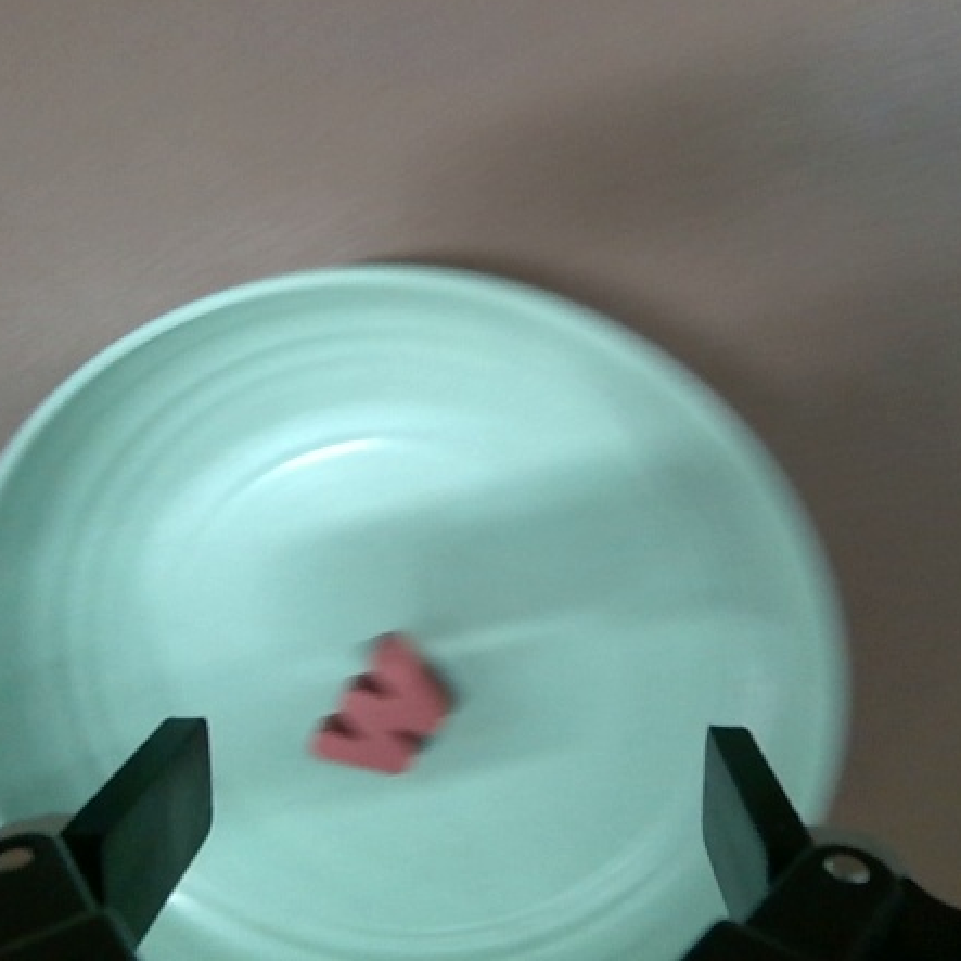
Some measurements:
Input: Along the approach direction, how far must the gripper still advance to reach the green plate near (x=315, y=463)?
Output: around 3.7 cm
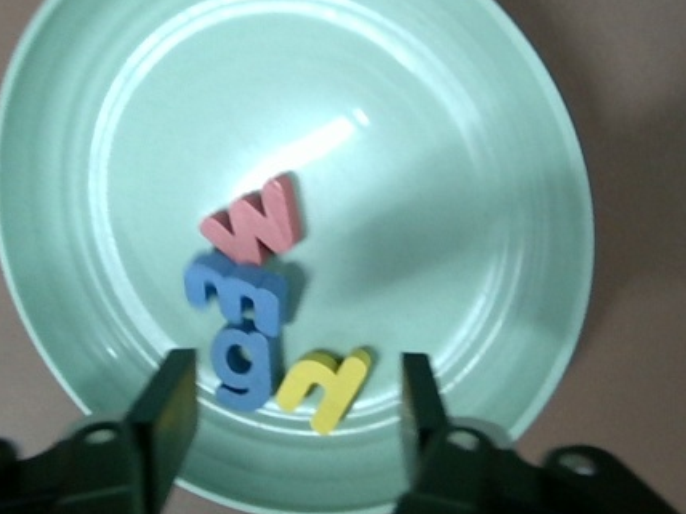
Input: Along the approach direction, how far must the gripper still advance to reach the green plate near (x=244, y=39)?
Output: around 4.9 cm
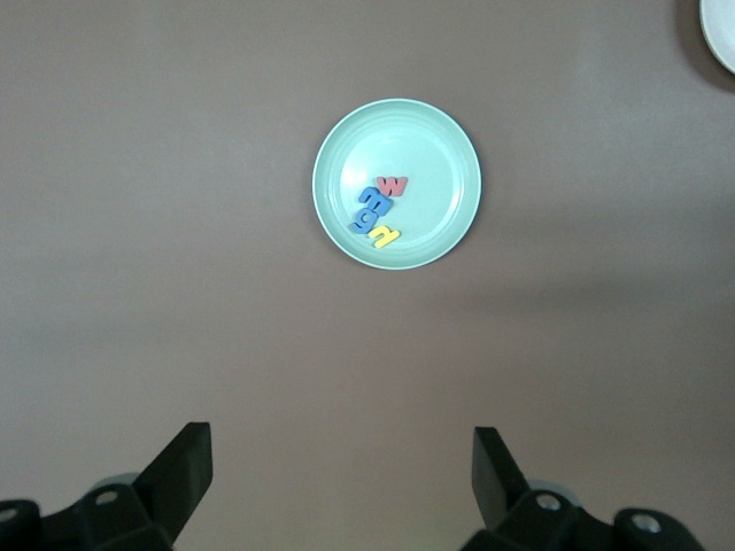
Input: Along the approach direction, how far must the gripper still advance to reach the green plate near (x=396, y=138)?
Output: around 39.0 cm
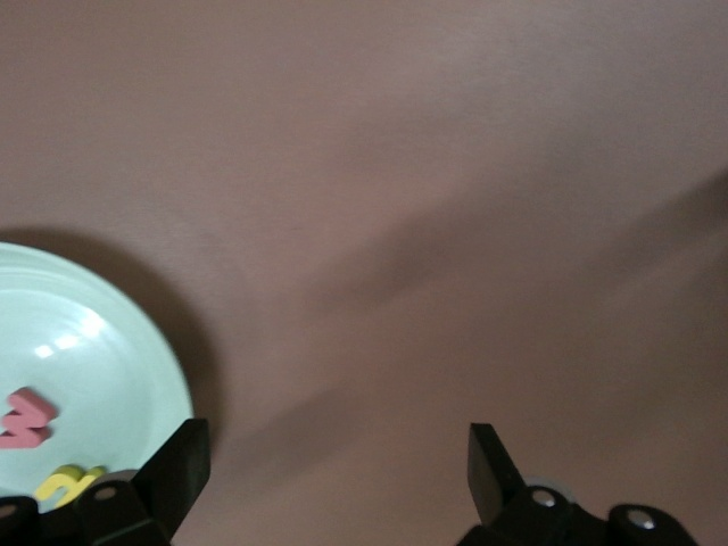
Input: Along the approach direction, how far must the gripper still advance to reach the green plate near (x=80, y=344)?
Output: around 8.8 cm
